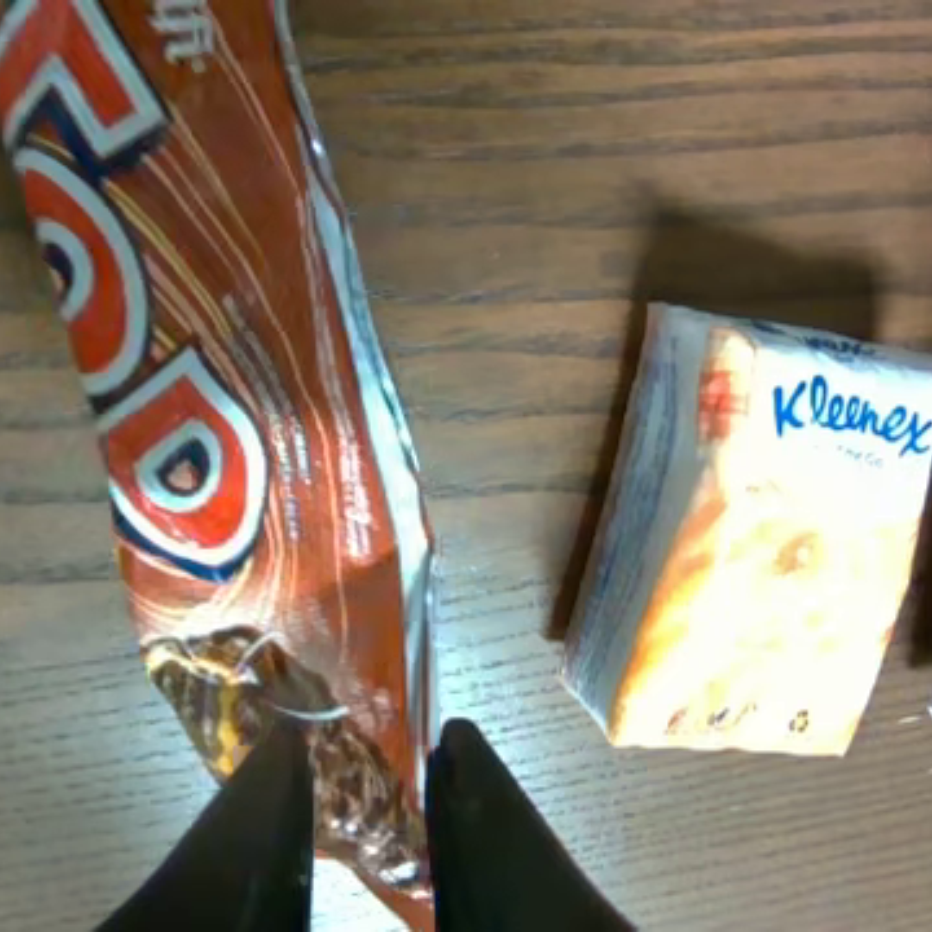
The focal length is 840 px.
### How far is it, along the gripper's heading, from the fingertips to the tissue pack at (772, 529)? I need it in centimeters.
4.0

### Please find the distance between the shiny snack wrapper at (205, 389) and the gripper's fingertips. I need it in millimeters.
52

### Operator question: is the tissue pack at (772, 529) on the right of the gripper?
yes

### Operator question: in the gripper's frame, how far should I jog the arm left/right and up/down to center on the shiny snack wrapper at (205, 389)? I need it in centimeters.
2.0 left, then 3.2 up

